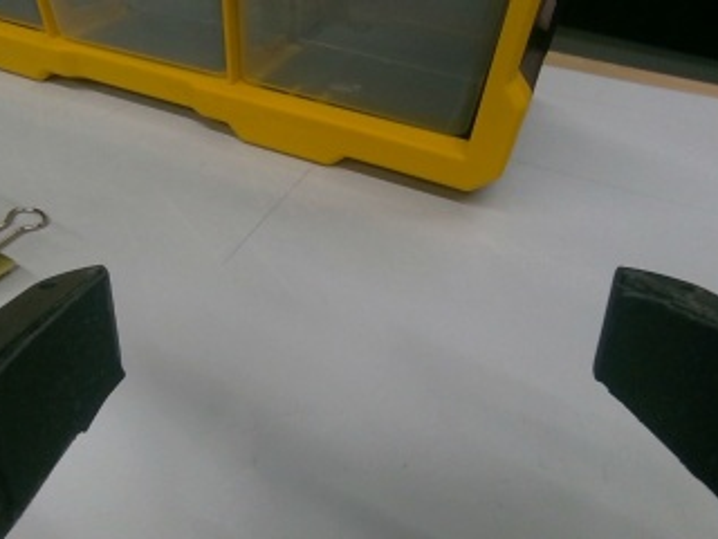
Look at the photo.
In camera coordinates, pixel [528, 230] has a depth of twenty-two centimetres.
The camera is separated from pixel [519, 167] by twenty-five centimetres.
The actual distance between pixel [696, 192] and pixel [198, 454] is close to twenty-six centimetres.
